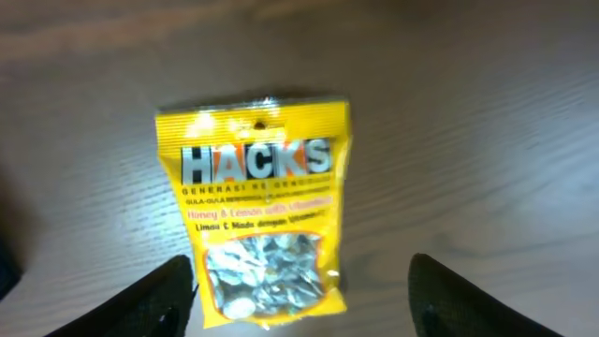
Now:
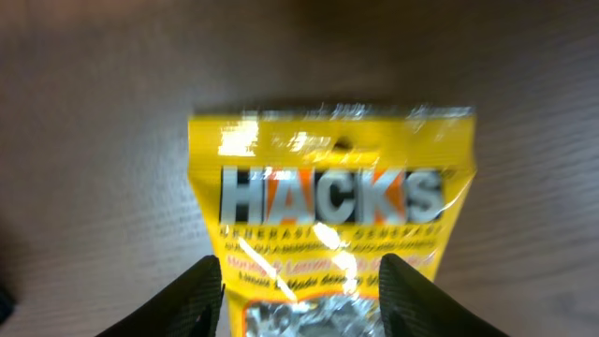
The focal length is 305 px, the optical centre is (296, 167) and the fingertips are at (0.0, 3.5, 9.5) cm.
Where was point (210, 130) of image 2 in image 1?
[170, 122]
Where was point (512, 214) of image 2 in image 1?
[394, 176]
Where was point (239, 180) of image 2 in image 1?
[193, 154]
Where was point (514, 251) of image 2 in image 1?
[402, 203]
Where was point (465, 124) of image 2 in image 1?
[340, 105]
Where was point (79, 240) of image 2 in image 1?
[83, 212]
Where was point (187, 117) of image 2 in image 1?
[154, 115]
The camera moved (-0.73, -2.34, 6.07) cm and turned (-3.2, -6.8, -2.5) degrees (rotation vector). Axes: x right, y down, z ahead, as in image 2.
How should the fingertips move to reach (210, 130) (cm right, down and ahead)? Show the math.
Same point in image 1: (170, 122)
Lens distortion: small
Corrected for the turn = (170, 122) rotated by (3.2, 6.8, 2.5) degrees = (212, 102)
Disparity in y = 102 − 130 = -28 px
Pixels from centre = 102 − 167 = -65 px
Depth = (focal length × move down − pixels from centre × move ahead) ÷ disparity = (305 × (-2.34) − (-65) × 6.07) ÷ (-28) = (-713.7 − (-394.55)) ÷ (-28) = -319.15 ÷ (-28) = 11.4 cm
Right of the camera = (x − centre x) × depth ÷ focal length = (210 − 296) × 11.4 ÷ 305 = -3.2 cm
Down from the camera = (y − centre y) × depth ÷ focal length = (130 − 167) × 11.4 ÷ 305 = -1.4 cm
From the fingertips = (right, down, depth) − fingertips = (-3.2, -1.4, 11.4) − (0.0, 3.5, 9.5) = (-3.2, -4.9, 1.9) cm
Would the fingertips close on that exact spot? no
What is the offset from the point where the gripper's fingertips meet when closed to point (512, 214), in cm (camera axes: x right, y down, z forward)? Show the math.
Same point in image 1: (394, 176)
Lens distortion: small
Corrected for the turn = (394, 176) rotated by (3.2, 6.8, 2.5) degrees = (436, 164)
Disparity in x = 436 − 512 = -76 px
Pixels from centre = 436 − 296 = 140 px
Depth = (focal length × move right − pixels from centre × move ahead) ÷ disparity = (305 × (-0.73) − 140 × 6.07) ÷ (-76) = (-222.65 − 849.8) ÷ (-76) = -1072.45 ÷ (-76) = 14.1 cm
Right of the camera = (x − centre x) × depth ÷ focal length = (512 − 296) × 14.1 ÷ 305 = 10.0 cm
Down from the camera = (y − centre y) × depth ÷ focal length = (214 − 167) × 14.1 ÷ 305 = 2.2 cm
From the fingertips = (right, down, depth) − fingertips = (10.0, 2.2, 14.1) − (0.0, 3.5, 9.5) = (10.0, -1.3, 4.6) cm
Would the fingertips close on that exact spot? no
